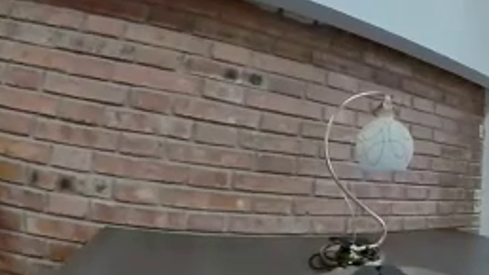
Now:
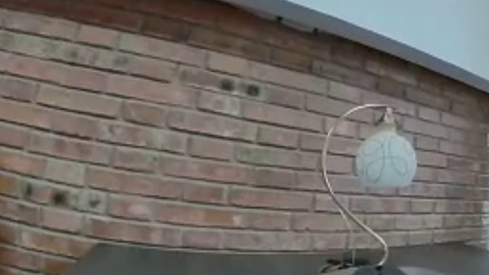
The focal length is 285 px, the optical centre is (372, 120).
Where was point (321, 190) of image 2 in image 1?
[321, 176]
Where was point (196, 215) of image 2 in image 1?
[200, 199]
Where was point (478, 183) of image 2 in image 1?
[470, 171]
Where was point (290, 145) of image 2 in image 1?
[292, 132]
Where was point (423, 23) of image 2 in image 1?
[419, 17]
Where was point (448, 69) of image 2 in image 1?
[442, 61]
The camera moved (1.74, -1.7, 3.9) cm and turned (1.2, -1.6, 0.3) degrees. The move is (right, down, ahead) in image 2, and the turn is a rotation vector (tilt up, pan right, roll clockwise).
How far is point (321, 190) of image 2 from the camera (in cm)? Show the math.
In image 1: (321, 176)
Lens distortion: small
Without the rotation = (321, 176) rotated by (-1.2, 1.6, -0.3) degrees = (329, 182)
Parallax in x = 329 - 321 = 8 px, too small to triangulate
Depth by eye ≈ 83.3 cm
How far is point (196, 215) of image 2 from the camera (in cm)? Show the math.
In image 1: (200, 199)
Lens distortion: too large to triangulate
Depth by eye ≈ 64.2 cm
